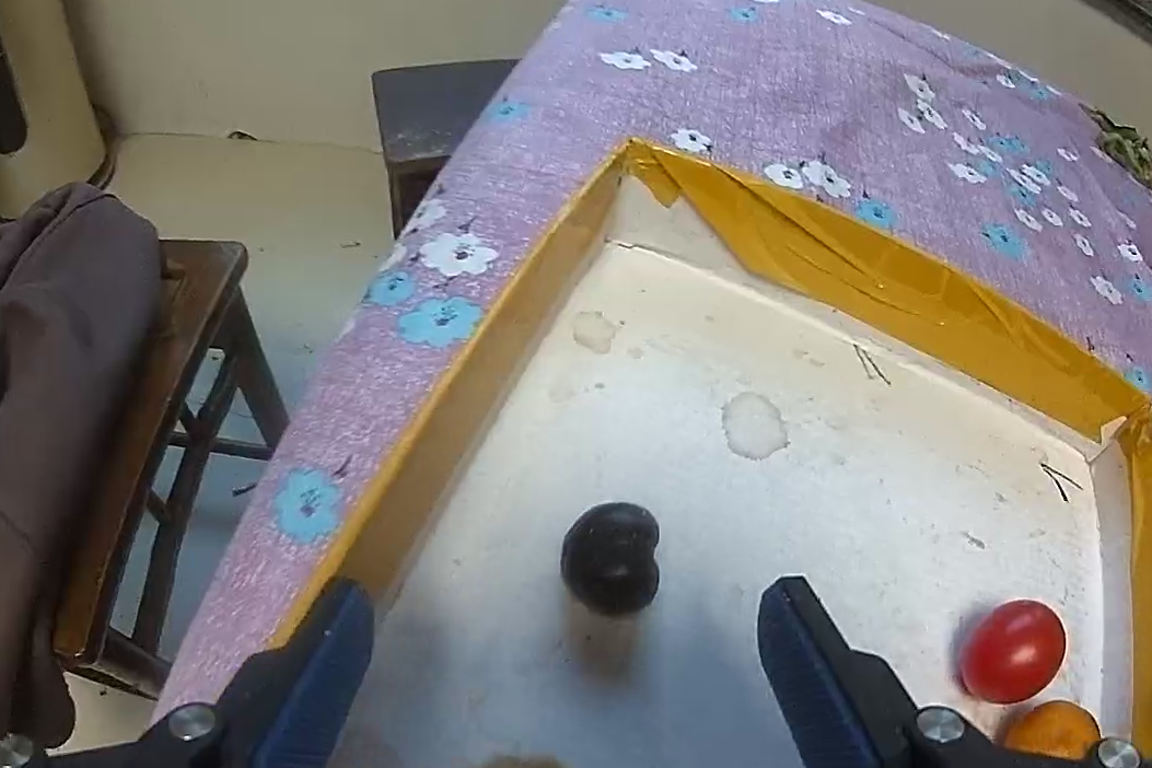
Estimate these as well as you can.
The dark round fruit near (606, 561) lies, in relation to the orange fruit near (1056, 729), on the left side of it in the image.
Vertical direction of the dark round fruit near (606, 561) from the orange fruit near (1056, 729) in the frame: up
